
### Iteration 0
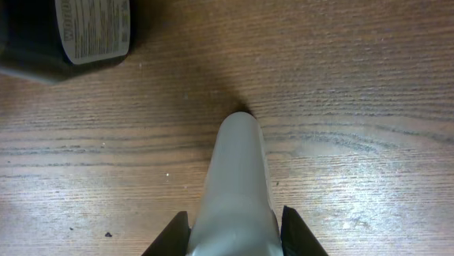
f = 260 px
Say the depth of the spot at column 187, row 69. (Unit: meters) about 0.151 m
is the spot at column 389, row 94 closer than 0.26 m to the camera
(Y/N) Y
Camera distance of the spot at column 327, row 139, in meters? about 0.160 m

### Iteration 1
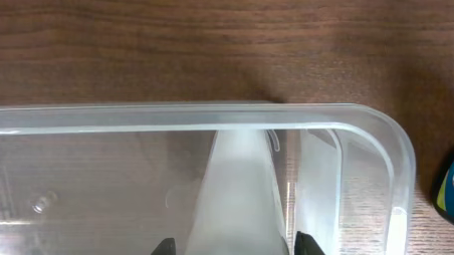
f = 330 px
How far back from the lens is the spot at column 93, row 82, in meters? about 0.181 m

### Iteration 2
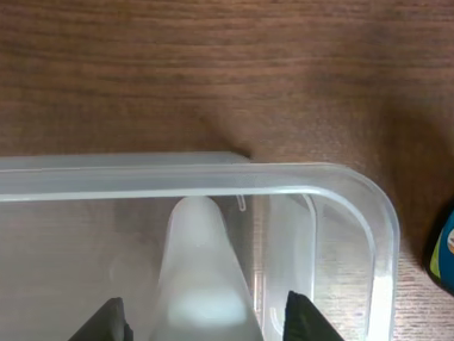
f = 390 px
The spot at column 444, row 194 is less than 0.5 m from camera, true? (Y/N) Y
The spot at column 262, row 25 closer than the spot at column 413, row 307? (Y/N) Y

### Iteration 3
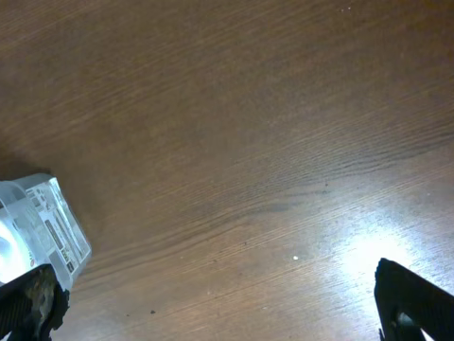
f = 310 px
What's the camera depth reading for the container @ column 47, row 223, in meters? about 0.277 m
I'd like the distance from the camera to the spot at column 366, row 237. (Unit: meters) about 0.363 m
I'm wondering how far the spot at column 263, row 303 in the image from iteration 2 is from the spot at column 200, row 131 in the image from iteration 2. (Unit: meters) about 0.096 m

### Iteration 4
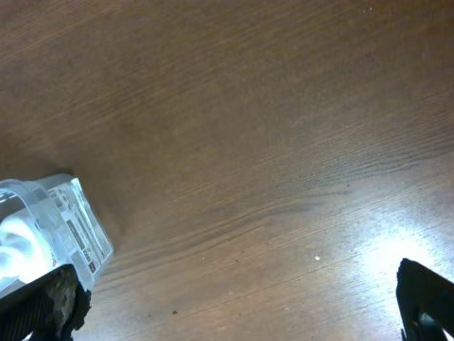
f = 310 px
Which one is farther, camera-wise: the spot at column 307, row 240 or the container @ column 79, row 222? the spot at column 307, row 240
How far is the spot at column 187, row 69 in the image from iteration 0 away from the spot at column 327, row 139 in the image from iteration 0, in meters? about 0.096 m
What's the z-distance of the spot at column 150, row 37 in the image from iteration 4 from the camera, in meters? about 0.313 m
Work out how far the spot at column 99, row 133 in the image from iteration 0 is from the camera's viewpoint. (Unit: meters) about 0.171 m
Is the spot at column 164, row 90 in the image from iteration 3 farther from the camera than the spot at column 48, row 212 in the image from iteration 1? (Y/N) Y
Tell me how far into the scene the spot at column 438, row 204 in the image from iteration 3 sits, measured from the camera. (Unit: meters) about 0.360 m
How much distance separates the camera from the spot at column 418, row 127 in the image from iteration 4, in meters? about 0.327 m
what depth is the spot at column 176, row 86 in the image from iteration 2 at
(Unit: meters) about 0.180 m
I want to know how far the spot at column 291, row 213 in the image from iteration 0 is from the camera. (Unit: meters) about 0.086 m
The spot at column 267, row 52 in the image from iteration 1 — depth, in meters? about 0.183 m
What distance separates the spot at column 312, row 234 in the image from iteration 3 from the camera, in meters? about 0.358 m
